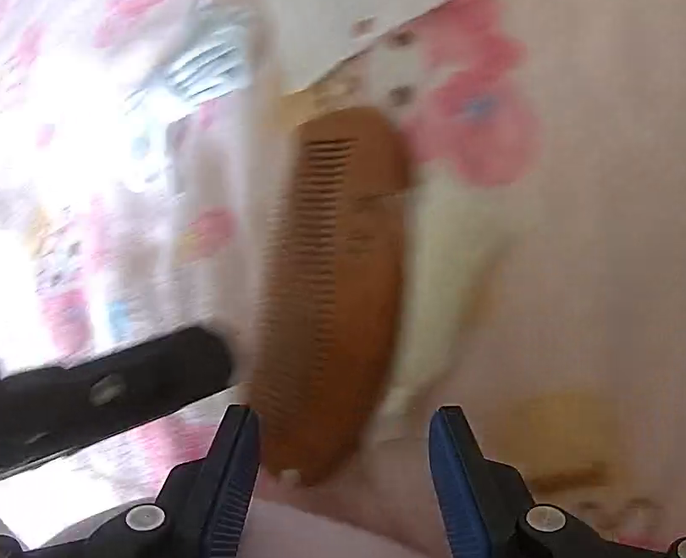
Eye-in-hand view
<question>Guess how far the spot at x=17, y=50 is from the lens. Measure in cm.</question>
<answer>35.9 cm.</answer>
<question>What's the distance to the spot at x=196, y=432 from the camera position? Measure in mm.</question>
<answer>193 mm.</answer>
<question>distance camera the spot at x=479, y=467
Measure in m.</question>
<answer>0.089 m.</answer>
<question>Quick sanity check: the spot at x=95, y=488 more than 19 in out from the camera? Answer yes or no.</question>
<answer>No.</answer>
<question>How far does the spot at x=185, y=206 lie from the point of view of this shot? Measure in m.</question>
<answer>0.211 m.</answer>
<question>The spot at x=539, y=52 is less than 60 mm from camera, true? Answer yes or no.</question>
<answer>No.</answer>
